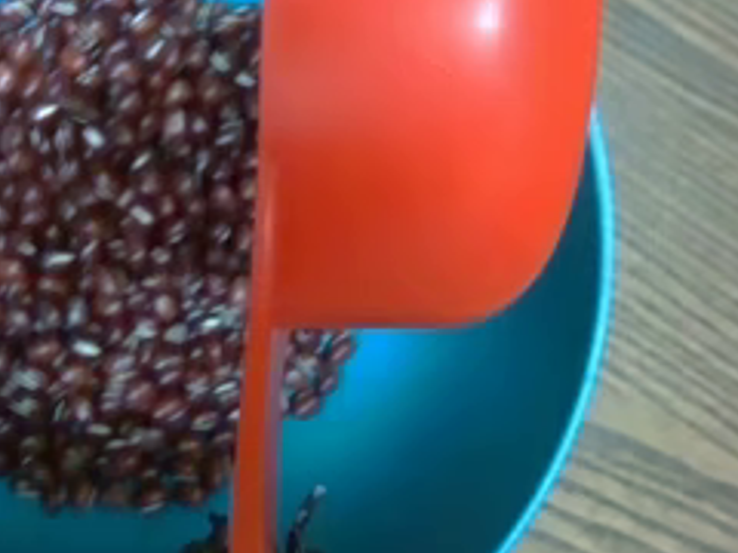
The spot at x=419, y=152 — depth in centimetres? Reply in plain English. I'd estimate 9.4 centimeters.
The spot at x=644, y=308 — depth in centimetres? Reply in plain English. I'd estimate 28.9 centimeters.
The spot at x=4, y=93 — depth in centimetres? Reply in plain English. I'd estimate 20.5 centimeters.
